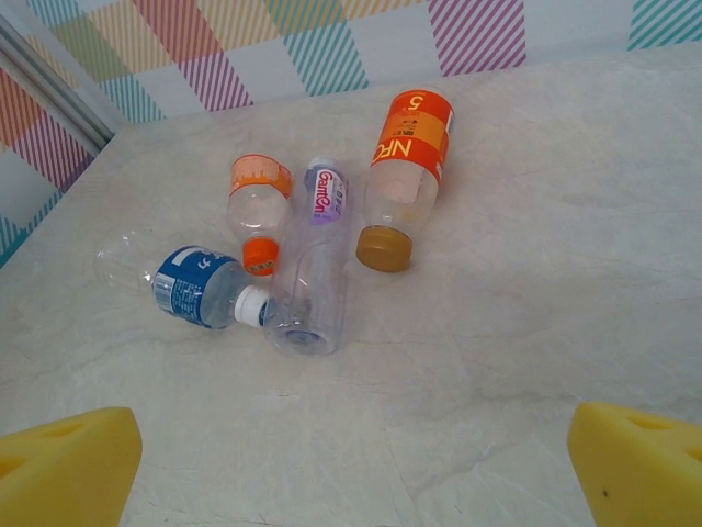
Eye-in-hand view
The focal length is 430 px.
In a selfie-style mirrored version of this photo, is the blue-labelled bottle seen at 197,288 on the right side? yes
Which object has less sideways clearance from the picture's left border, the larger orange-labelled bottle seen at 408,165 or the small orange-capped bottle seen at 259,203? the small orange-capped bottle
Which direction, as seen by the camera, would carry the larger orange-labelled bottle seen at 408,165 away from the blue-labelled bottle seen at 197,288 rather than toward it: right or left? right
